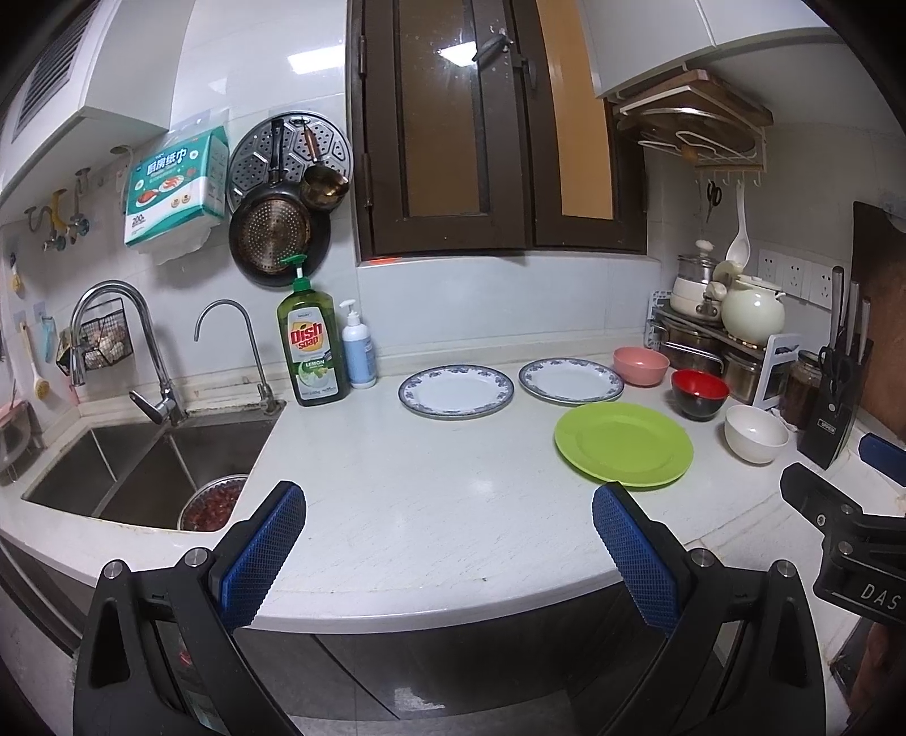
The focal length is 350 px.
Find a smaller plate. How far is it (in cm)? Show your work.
Pixel: (445, 392)
Edges: (398, 392), (513, 392)
Size in pixels = 513 - 398 = 115 px
True size ≈ 21.9 cm
Distance = focal length · true size / size in pixels = 350 · 21.9 / 115 = 66.7 cm
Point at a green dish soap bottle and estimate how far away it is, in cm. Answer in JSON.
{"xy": [312, 346], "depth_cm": 60.4}
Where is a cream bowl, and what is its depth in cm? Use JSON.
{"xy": [747, 425], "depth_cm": 42.6}
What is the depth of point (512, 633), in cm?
31.2
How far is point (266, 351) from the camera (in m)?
0.708
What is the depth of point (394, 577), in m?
0.306
